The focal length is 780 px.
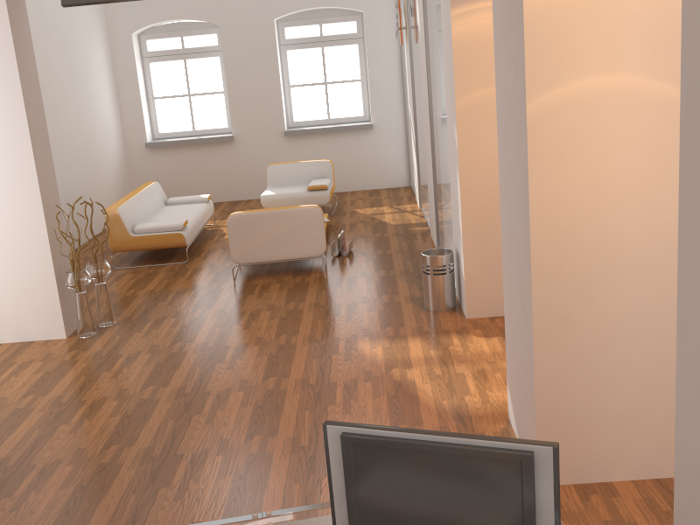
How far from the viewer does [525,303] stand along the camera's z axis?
3506 mm

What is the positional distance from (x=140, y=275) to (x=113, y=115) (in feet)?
13.9

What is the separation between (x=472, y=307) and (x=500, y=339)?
0.49m

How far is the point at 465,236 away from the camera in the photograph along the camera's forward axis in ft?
18.7

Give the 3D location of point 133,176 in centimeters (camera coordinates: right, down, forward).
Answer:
(-332, -132, 1183)

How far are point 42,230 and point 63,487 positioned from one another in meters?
2.63

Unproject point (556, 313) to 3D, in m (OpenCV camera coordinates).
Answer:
(0.89, 0.22, 3.36)

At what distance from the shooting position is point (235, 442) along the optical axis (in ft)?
13.9

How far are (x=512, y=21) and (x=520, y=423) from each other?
76.1 inches

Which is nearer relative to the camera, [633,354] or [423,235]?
[633,354]

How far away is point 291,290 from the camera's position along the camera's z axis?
6945 mm

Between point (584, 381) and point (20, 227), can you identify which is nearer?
point (584, 381)

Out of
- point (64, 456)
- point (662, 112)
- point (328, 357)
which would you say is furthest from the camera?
point (328, 357)

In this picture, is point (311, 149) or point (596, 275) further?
point (311, 149)

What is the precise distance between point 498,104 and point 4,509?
309cm

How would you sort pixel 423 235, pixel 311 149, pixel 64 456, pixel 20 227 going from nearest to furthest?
pixel 64 456 → pixel 20 227 → pixel 423 235 → pixel 311 149

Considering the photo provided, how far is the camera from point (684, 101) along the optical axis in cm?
161

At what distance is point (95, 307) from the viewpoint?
22.8ft

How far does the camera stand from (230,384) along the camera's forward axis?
5.01 m

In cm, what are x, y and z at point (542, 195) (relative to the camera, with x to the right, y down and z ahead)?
(80, -28, 323)

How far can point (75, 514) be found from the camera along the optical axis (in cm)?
367

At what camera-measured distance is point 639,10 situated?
3.04m

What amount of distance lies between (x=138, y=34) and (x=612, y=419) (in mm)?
10113
